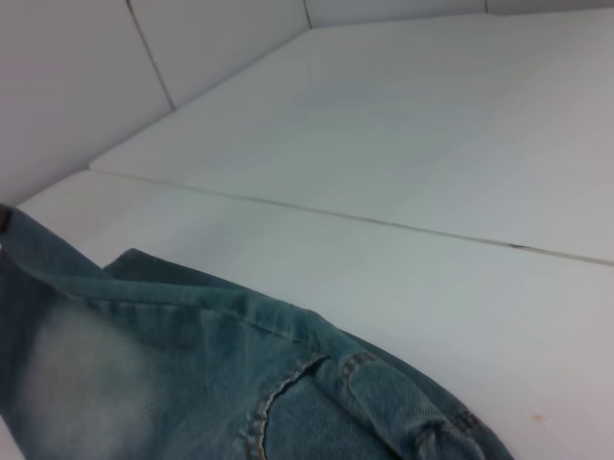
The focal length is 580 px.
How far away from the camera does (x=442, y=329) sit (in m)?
0.41

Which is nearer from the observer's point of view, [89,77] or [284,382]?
[284,382]

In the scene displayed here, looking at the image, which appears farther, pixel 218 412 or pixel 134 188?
pixel 134 188

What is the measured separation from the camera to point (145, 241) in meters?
0.65

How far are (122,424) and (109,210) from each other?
402 mm

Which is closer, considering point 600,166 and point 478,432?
point 478,432

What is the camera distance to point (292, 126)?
81.3 centimetres

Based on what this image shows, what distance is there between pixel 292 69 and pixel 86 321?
26.48 inches

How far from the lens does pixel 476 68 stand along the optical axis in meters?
0.80

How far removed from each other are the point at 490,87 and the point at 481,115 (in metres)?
0.08

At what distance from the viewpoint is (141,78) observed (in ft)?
3.07

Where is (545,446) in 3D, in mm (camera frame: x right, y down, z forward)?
(124, 114, 313)

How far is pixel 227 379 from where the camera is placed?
0.41 meters

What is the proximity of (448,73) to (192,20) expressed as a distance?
1.457 feet

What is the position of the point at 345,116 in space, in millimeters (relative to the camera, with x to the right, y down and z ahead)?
(44, -157, 791)

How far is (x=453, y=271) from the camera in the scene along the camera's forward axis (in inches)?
17.87

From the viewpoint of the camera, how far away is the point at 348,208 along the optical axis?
0.58 metres

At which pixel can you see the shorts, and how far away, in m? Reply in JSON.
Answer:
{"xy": [193, 384], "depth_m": 0.415}
